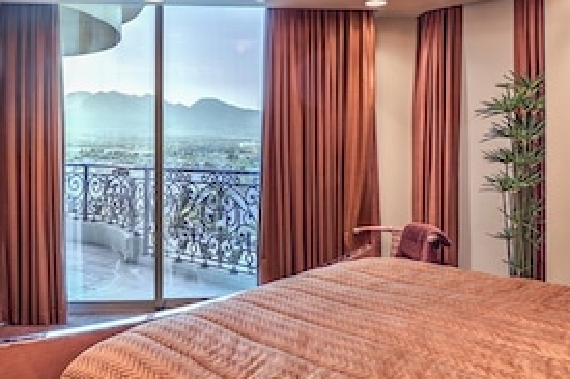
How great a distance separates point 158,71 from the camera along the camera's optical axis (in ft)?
13.3

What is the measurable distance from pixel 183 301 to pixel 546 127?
9.59 ft

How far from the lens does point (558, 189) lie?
3.07 m

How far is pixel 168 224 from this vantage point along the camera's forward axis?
14.1 ft

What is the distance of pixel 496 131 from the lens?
3507mm

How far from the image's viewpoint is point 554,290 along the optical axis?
7.07 ft

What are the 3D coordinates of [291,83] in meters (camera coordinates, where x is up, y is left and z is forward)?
(0.80, -0.04, 3.99)

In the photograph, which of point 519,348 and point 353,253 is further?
point 353,253

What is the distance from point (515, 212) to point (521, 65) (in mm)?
959

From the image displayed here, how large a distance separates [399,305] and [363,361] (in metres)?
0.52

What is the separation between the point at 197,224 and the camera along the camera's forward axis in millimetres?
4473

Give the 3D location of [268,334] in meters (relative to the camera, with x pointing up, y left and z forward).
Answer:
(-0.43, 0.05, 1.66)

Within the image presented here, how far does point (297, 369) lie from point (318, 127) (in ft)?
9.18

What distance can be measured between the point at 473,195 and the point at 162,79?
8.04ft

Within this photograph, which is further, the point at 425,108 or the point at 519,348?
the point at 425,108

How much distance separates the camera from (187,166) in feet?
14.2

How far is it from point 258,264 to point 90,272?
1385 millimetres

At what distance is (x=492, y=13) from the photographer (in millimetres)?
3656

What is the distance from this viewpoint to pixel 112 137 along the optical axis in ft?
13.7

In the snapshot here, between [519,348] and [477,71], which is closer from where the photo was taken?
[519,348]

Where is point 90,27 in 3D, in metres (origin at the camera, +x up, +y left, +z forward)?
(1.24, 1.49, 4.01)
